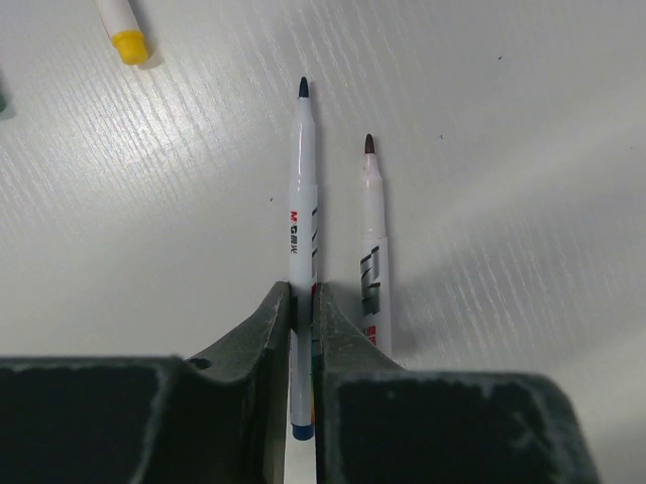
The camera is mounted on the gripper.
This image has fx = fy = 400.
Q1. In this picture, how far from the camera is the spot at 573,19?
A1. Estimated at 12.8 centimetres.

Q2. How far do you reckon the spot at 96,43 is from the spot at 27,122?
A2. roughly 4.0 centimetres

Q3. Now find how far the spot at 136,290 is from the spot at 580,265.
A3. The distance is about 16.9 centimetres.

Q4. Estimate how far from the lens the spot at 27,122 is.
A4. Close to 14.5 centimetres.

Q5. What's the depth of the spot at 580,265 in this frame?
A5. It's about 14.3 centimetres away.

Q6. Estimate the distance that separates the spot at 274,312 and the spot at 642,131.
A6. The distance is about 13.7 centimetres.

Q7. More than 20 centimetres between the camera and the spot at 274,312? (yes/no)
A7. no

